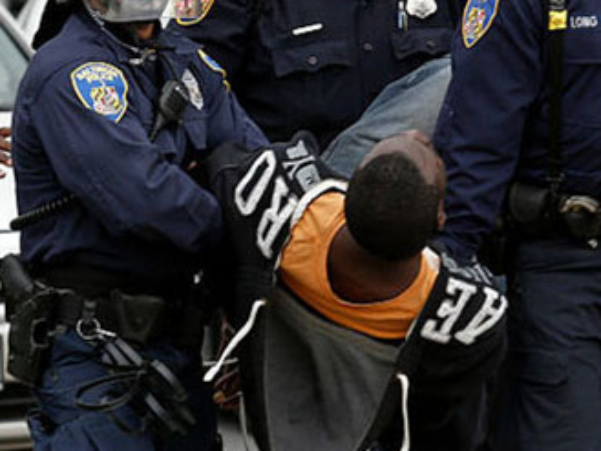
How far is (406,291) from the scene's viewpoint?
8753 mm

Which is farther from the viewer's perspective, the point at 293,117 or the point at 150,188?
the point at 293,117

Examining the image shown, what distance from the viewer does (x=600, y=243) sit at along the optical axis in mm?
9428

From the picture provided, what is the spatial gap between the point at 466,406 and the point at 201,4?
5.37 feet

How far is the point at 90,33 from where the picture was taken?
29.5 ft

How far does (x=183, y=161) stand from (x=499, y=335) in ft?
2.30

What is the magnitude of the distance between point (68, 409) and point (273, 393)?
37cm

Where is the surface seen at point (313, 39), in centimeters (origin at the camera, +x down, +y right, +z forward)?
(-40, 3, 1078)

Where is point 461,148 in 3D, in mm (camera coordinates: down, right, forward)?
(-144, 302, 9417)

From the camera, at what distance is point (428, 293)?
8.74 meters

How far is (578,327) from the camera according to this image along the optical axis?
937 centimetres

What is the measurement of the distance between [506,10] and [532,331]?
23.8 inches

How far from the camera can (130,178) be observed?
28.4 feet

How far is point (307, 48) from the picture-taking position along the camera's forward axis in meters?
10.8

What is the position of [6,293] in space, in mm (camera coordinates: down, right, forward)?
(124, -538, 9177)

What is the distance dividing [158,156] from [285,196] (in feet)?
0.77

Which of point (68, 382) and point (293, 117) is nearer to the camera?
point (68, 382)

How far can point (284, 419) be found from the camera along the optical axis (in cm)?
882

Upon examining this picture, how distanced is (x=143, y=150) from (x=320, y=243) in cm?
35

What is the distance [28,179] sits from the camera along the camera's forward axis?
29.6ft
